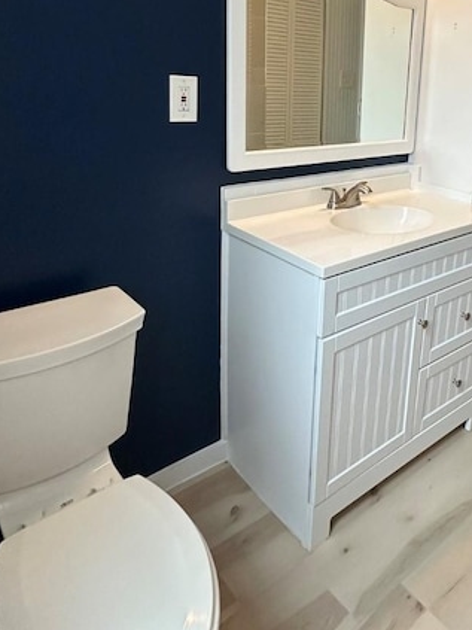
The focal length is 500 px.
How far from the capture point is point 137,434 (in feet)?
5.56

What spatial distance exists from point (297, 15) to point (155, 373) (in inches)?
47.1

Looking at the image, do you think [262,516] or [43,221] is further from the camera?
[262,516]

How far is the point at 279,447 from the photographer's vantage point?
160cm

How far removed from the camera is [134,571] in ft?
3.57

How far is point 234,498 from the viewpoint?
71.0 inches

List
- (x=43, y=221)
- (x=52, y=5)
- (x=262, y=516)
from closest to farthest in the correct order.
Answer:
(x=52, y=5) → (x=43, y=221) → (x=262, y=516)

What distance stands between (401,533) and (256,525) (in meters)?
0.43

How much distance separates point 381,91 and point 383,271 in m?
0.82

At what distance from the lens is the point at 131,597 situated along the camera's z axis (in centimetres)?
105

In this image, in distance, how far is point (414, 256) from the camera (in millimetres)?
1364

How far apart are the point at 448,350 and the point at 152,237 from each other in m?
1.04

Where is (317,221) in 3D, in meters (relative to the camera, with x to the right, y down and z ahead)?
(0.27, -0.31, 1.56)

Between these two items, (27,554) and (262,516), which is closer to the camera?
(27,554)

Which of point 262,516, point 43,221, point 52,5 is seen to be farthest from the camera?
point 262,516

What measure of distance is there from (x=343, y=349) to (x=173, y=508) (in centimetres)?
52

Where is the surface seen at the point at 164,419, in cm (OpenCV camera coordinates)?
(-21, 29, 173)

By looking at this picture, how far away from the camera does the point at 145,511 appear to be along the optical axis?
3.92 feet

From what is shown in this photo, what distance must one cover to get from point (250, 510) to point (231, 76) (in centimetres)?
134

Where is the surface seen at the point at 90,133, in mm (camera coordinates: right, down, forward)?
(-364, -466, 1230)

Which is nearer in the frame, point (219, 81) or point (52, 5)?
point (52, 5)

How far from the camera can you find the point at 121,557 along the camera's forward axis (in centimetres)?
111

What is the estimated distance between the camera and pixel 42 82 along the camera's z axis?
1.12 m
